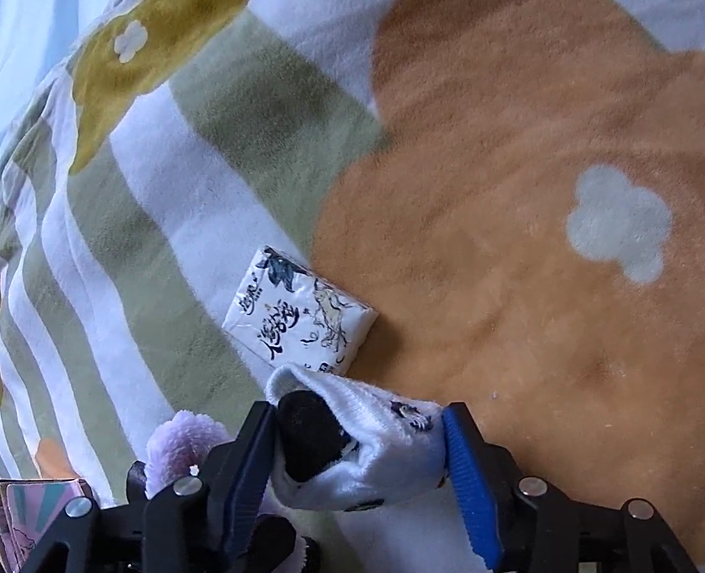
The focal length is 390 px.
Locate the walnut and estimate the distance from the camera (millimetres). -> I don't see a walnut.
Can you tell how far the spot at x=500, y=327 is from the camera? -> Approximately 136 millimeters.
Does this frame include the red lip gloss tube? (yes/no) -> no
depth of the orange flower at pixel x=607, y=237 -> 116 millimeters or so.
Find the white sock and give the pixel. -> x=374, y=451
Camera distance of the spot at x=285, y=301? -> Looks like 163 millimeters.
